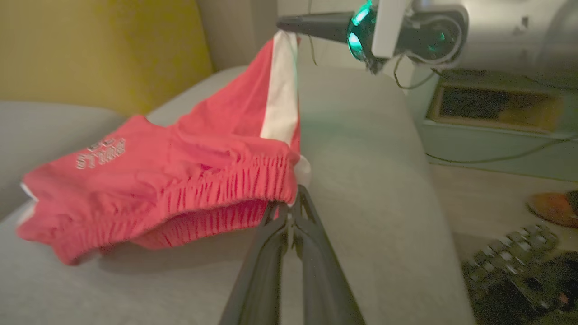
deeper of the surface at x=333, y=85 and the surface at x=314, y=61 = the surface at x=314, y=61
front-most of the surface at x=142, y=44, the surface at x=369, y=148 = the surface at x=369, y=148
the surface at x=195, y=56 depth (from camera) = 655 mm
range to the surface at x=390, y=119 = 396 mm
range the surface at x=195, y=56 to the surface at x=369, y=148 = 608 mm
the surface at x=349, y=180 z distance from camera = 264 mm
